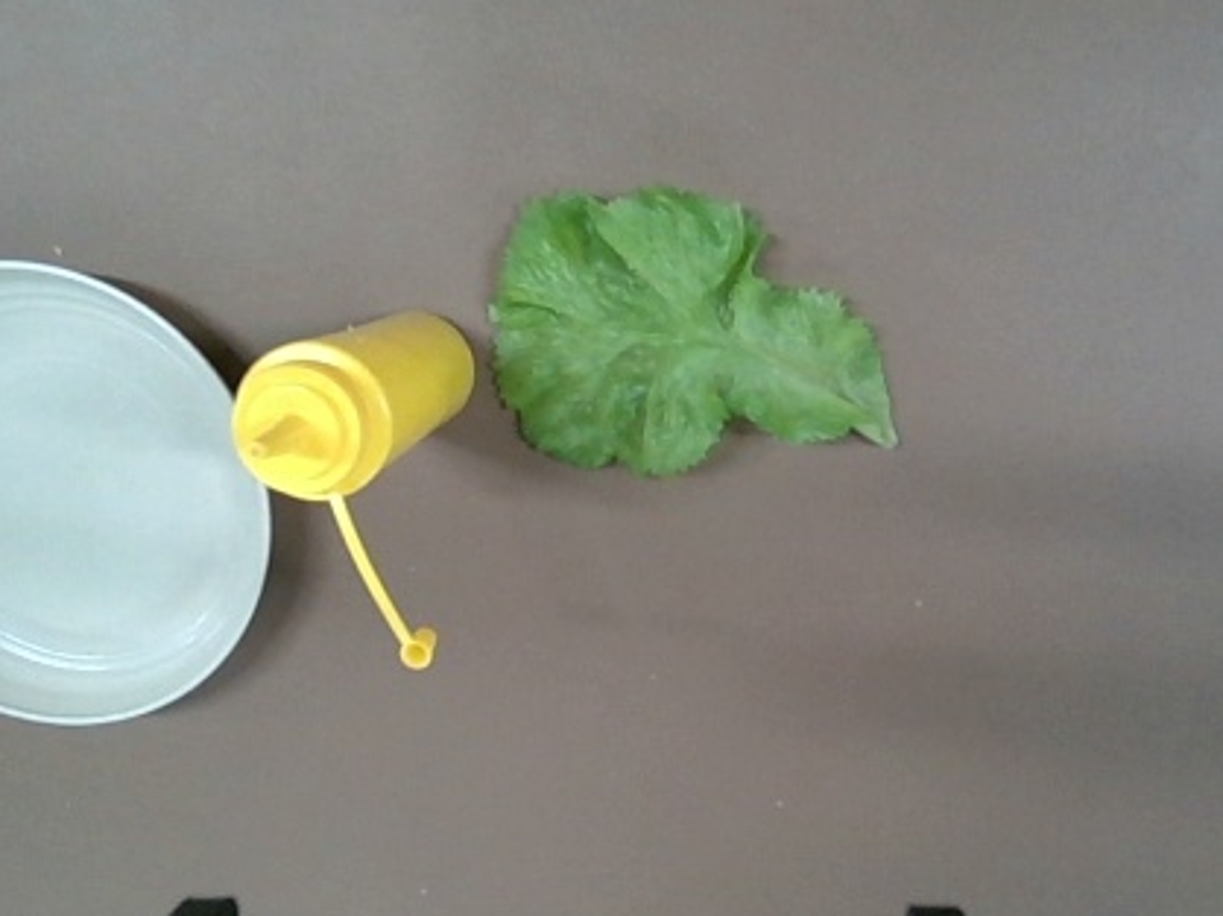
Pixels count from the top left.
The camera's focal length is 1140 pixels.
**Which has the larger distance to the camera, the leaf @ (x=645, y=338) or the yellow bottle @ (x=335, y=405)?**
The leaf is further away.

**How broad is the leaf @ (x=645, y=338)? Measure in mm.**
Probably around 141 mm.

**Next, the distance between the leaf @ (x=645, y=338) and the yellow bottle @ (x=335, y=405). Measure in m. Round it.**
That's roughly 0.16 m.

